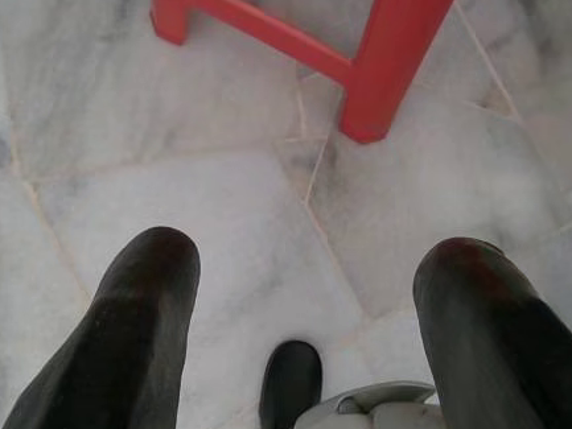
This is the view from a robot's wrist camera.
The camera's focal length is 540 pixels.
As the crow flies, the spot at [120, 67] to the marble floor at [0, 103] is 15.9 centimetres.
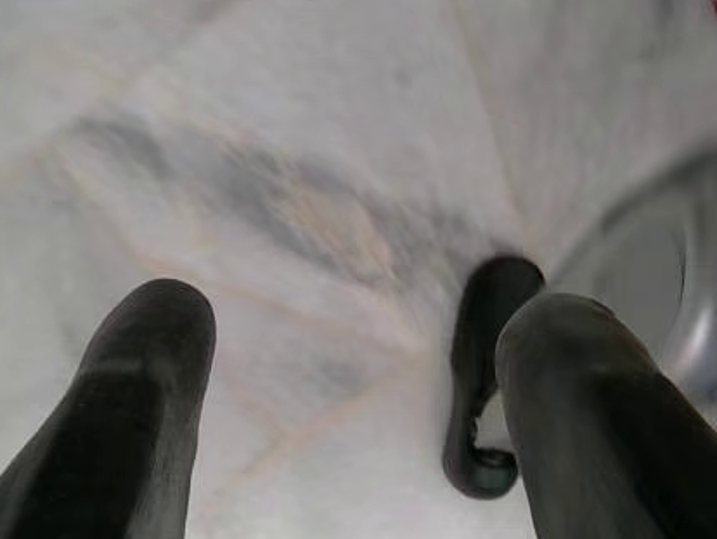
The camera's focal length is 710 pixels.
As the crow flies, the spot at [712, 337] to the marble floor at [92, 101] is 50.6 centimetres.
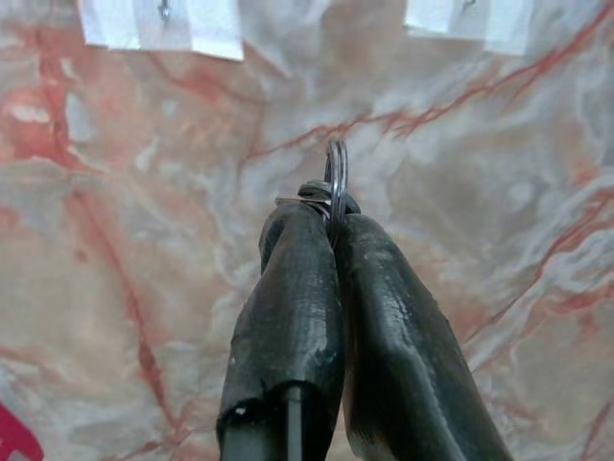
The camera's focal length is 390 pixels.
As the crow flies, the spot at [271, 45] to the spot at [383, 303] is 25.7 centimetres.
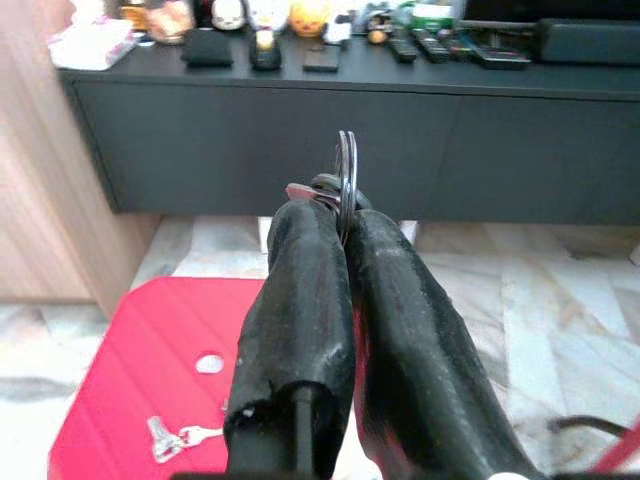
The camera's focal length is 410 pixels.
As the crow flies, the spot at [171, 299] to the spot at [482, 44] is 91.2 centimetres.
